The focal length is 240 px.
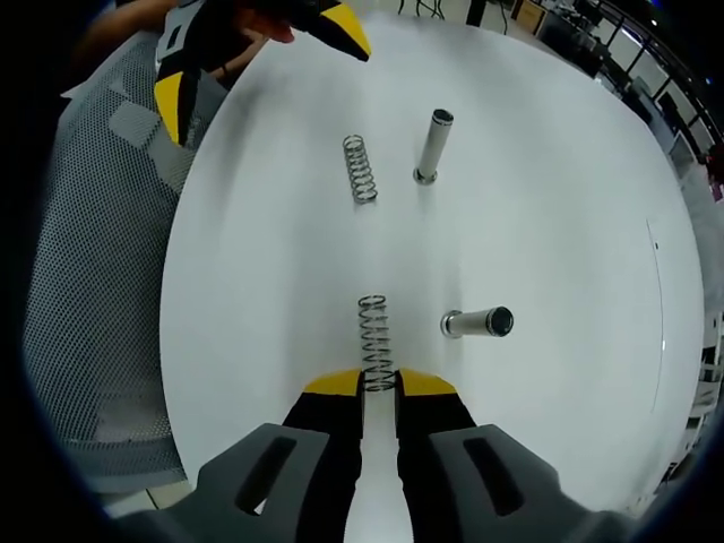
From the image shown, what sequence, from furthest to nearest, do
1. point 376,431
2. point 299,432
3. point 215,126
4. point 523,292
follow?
point 215,126 → point 523,292 → point 376,431 → point 299,432

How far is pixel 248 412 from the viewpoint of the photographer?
11.9cm

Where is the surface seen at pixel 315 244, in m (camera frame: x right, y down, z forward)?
(-0.035, -0.014, 0.146)

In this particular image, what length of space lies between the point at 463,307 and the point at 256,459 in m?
0.130

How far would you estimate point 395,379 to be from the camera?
106mm

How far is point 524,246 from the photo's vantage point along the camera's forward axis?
0.482 ft

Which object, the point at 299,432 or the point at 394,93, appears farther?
the point at 394,93

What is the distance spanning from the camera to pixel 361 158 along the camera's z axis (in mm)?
159

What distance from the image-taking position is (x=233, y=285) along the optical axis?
0.140 metres

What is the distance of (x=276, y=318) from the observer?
13.5cm

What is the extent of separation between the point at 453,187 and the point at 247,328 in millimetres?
168

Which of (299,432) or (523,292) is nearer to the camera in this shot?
(299,432)

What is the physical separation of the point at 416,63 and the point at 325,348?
0.309m

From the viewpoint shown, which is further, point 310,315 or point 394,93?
point 394,93

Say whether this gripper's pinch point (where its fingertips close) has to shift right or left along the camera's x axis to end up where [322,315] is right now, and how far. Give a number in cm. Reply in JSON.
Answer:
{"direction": "left", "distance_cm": 3.2}

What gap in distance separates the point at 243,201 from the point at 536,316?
0.224 m

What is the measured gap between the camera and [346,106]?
7.06 inches

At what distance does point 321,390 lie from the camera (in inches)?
3.43

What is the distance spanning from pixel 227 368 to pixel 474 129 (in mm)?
269

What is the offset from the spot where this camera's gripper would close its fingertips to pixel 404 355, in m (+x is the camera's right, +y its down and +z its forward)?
(0.015, -0.012, 0.004)

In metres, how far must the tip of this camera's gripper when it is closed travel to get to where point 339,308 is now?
0.046

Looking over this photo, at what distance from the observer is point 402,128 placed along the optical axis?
17.2cm

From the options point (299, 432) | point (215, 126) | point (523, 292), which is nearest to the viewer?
point (299, 432)

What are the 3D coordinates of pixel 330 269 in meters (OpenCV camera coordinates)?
(-0.024, 0.001, 0.142)

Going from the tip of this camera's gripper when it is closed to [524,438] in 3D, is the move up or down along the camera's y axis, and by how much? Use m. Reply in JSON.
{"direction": "down", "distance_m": 0.060}

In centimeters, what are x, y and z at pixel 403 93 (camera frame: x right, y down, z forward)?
(3.1, -16.8, 18.6)

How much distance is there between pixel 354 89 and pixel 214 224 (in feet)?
0.582
